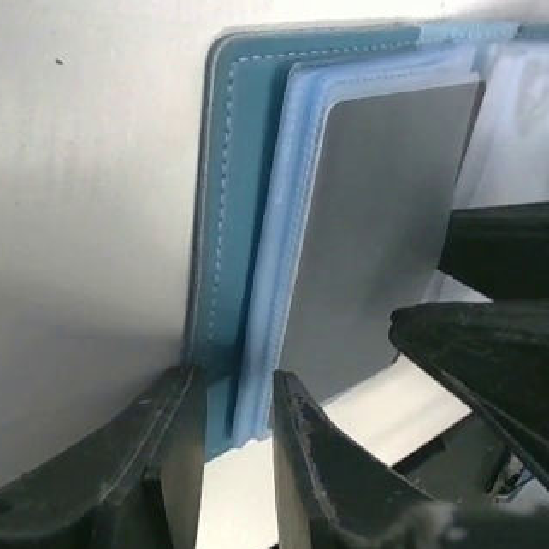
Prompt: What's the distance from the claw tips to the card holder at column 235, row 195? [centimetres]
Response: The fingertips are 4.2 centimeters from the card holder at column 235, row 195.

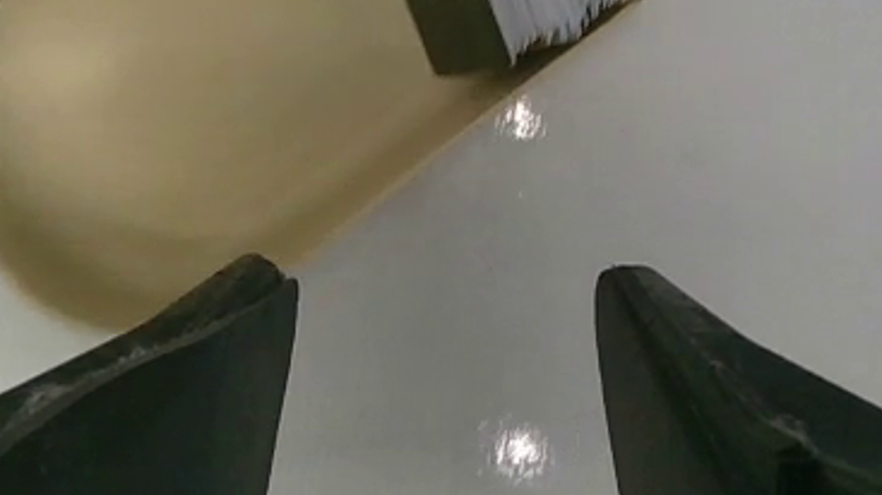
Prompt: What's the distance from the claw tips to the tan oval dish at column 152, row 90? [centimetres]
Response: The fingertips are 13.0 centimeters from the tan oval dish at column 152, row 90.

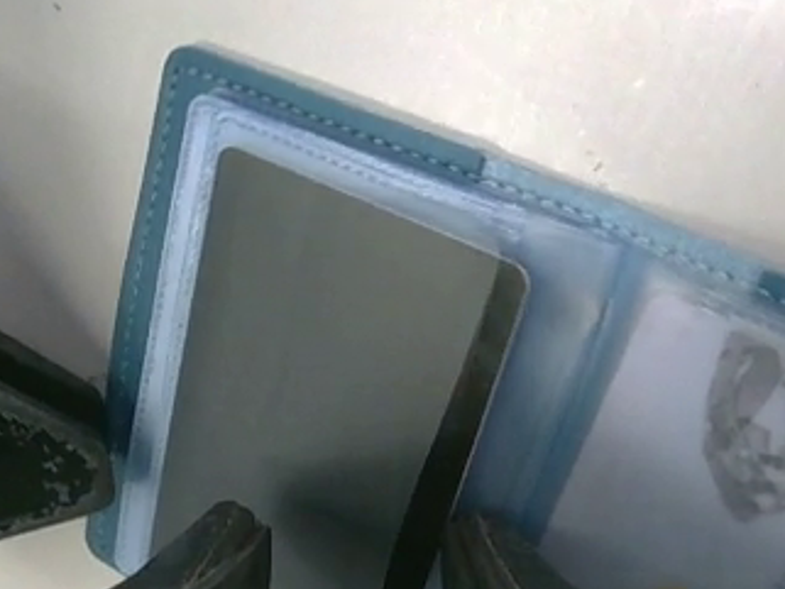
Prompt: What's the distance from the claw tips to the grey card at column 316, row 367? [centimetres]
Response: The fingertips are 2.6 centimeters from the grey card at column 316, row 367.

